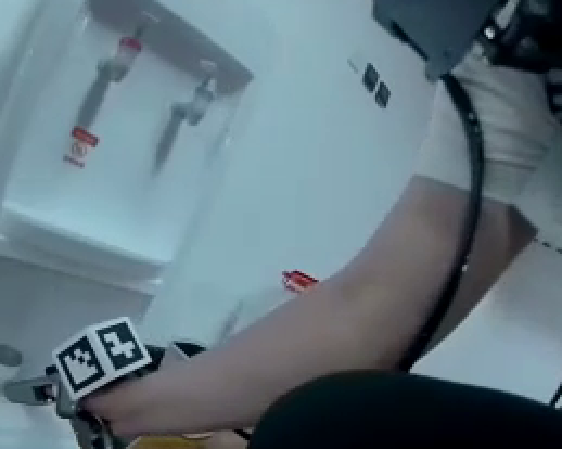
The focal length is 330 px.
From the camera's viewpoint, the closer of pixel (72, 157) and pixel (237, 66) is pixel (72, 157).
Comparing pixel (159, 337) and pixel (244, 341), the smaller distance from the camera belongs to pixel (244, 341).
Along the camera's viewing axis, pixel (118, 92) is 359 mm out.
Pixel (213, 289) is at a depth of 1083 mm.
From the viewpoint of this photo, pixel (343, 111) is 1374 mm away.
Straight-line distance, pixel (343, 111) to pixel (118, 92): 1131 mm.
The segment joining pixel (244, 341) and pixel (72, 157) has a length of 285 mm.
